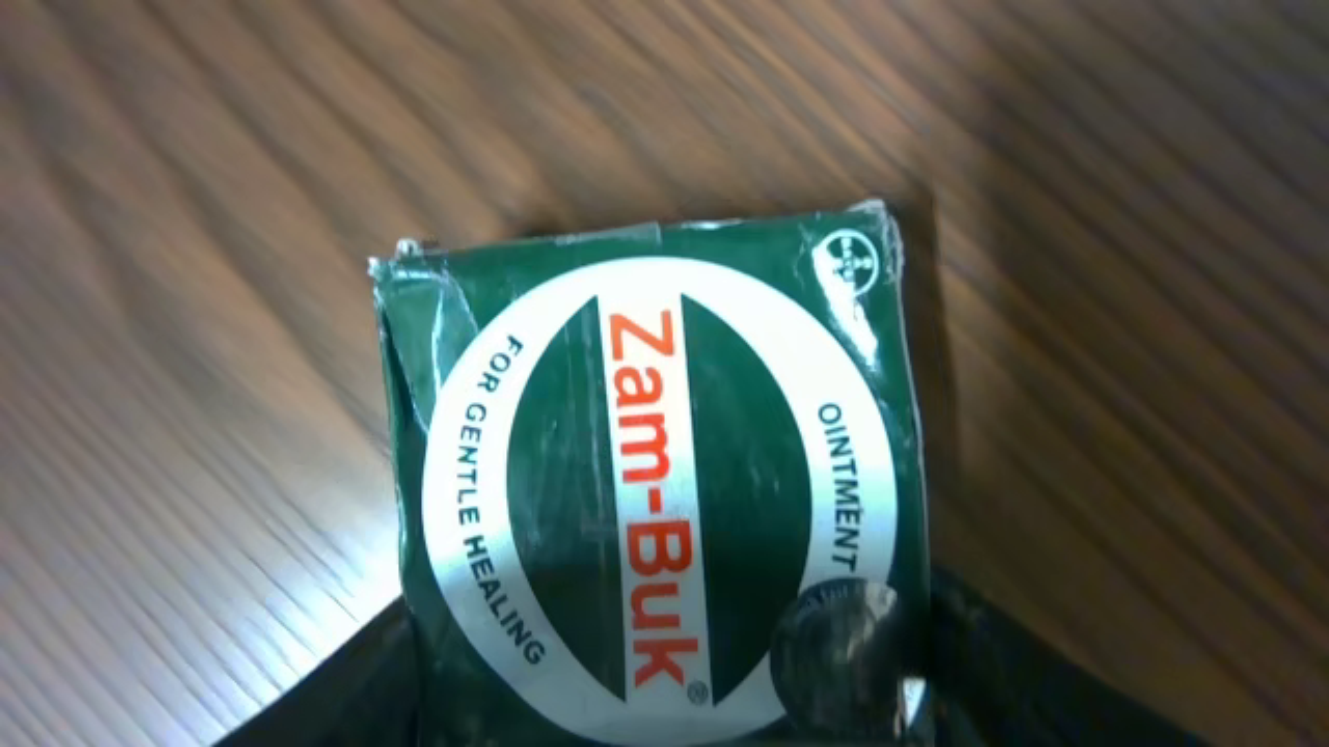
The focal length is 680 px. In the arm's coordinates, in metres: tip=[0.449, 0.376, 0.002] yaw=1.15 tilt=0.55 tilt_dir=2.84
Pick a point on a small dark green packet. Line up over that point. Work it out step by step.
Small dark green packet: pixel (657, 438)
Spot straight below the gripper: (657, 617)
Offset right in the image ≈ 0.001 m
Offset up in the image ≈ 0.025 m
Image right, in the arm's axes = (cos(yaw), sin(yaw)) = (cos(1.15), sin(1.15)) = (0.408, 0.913)
Image up, in the arm's axes = (-sin(yaw), cos(yaw)) = (-0.913, 0.408)
Move = offset right × image right + offset up × image up = 0.001 × (0.408, 0.913) + 0.025 × (-0.913, 0.408) = (-0.022, 0.011) m
Target = tip + move = (0.449, 0.376) + (-0.022, 0.011) = (0.427, 0.387) m
Distance to move = √((-0.022)² + 0.011²) = 0.025 m
Lined up to begin with (within 0.02 m)? 0.025 ≥ 0.02, so no
